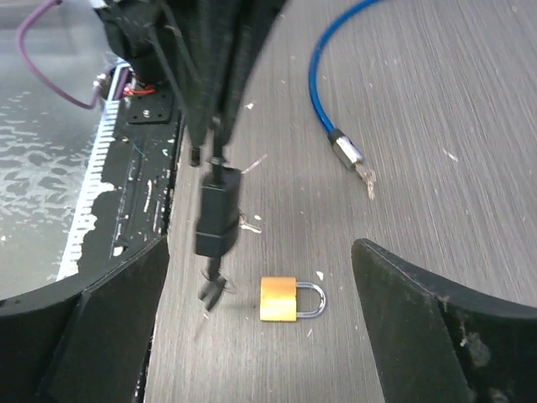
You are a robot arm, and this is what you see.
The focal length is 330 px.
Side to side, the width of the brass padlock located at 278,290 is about 4.6 cm.
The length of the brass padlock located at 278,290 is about 7.1 cm.
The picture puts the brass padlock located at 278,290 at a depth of 36.4 cm.
